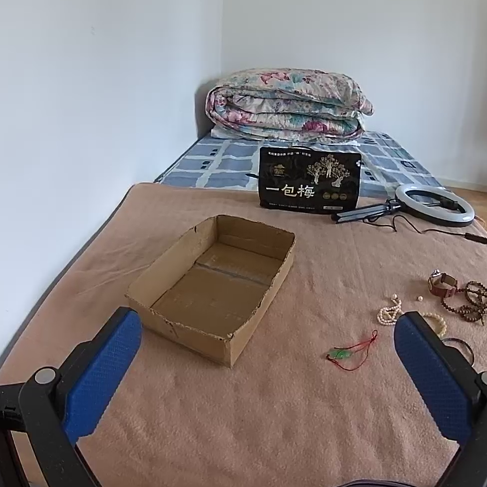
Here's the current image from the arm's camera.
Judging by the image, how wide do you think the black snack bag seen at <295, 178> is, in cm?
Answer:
It's about 15 centimeters across.
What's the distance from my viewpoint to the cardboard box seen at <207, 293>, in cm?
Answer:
About 47 centimeters.
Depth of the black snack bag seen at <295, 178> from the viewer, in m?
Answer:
0.71 meters from the camera.
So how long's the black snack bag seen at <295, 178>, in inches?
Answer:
9 inches.
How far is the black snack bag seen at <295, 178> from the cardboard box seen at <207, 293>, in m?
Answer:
roughly 0.36 meters
